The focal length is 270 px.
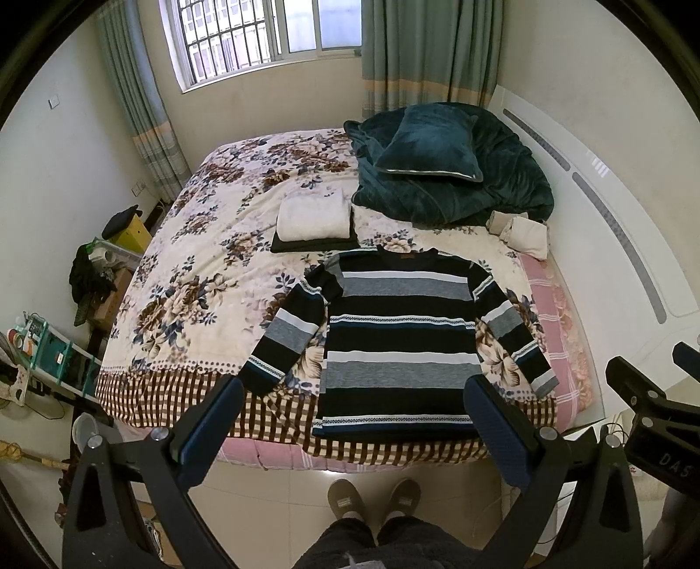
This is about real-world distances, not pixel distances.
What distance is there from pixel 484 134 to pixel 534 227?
1.775 ft

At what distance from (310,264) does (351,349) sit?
36.5 centimetres

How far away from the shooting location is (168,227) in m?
1.029

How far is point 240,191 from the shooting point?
3.684ft

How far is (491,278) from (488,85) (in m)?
1.445

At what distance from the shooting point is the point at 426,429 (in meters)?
0.499

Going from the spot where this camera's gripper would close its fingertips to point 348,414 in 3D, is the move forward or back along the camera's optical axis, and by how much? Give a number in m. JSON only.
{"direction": "forward", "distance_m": 0.391}

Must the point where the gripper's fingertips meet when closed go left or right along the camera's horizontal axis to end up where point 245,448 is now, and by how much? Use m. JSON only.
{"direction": "left", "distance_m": 0.258}

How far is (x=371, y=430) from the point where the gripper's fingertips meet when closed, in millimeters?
454

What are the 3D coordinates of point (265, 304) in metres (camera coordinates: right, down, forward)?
(-0.270, 0.036, 0.774)

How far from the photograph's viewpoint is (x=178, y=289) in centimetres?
80.8

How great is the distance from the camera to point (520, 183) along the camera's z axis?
32.06 inches

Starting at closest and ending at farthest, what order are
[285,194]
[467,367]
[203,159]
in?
1. [467,367]
2. [285,194]
3. [203,159]

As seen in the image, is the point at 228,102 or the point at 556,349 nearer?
the point at 556,349

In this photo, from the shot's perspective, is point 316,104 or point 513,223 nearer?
point 513,223

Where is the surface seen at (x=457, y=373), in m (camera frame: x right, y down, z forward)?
(0.232, 0.183, 0.559)

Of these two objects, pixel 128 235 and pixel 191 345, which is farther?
pixel 128 235

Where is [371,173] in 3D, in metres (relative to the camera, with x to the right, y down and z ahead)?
(0.061, -0.464, 0.973)

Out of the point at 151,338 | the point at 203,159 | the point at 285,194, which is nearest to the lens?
the point at 151,338

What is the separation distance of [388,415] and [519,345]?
36.7 centimetres

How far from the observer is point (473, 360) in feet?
1.874

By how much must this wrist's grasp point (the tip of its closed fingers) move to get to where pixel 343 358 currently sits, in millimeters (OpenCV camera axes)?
(-27, 115, 463)

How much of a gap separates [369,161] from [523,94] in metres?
0.974

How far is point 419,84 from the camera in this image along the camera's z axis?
1270mm

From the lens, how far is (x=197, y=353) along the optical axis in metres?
0.676

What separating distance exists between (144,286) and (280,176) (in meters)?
0.795

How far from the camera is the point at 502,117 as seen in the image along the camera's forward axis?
44.68 inches
